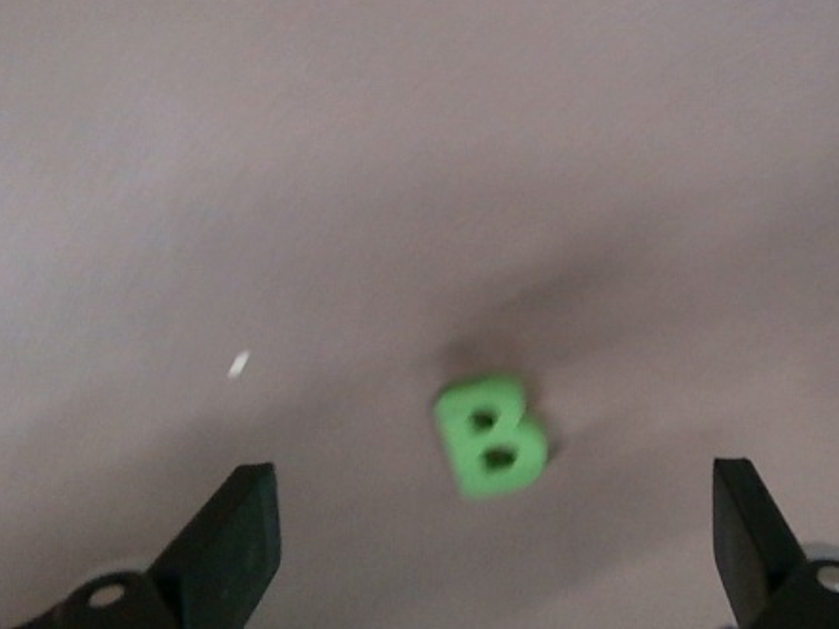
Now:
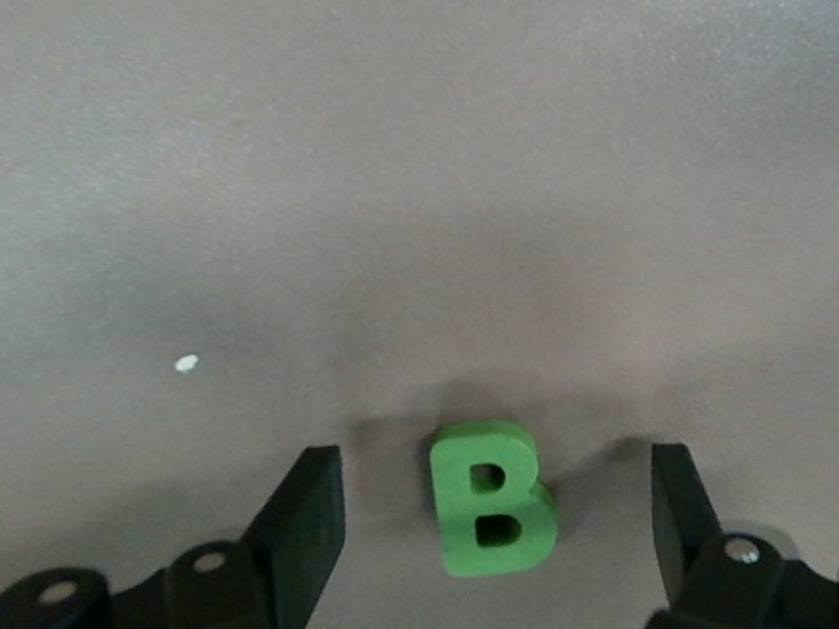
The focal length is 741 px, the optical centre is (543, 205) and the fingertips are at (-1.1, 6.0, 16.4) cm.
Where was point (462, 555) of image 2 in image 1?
[468, 484]
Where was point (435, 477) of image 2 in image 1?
[441, 424]
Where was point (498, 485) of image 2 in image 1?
[493, 424]
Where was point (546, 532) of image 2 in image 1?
[537, 455]
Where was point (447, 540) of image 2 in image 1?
[454, 473]
